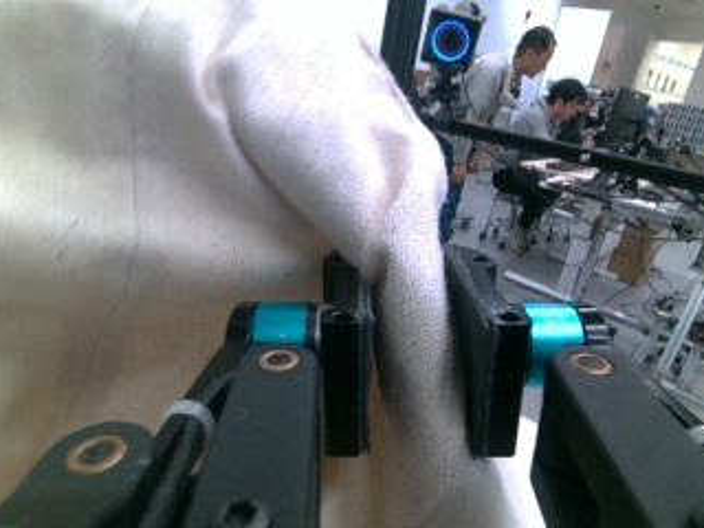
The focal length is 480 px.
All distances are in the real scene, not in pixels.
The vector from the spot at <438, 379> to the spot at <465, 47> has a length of 4 ft.
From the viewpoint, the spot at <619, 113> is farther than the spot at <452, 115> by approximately 4 ft.
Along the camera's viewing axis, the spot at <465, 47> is 4 ft out.
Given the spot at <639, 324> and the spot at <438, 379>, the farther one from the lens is the spot at <639, 324>.
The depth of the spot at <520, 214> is 12 ft.
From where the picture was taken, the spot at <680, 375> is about 7 ft away.
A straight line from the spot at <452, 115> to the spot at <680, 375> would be 6 ft long.
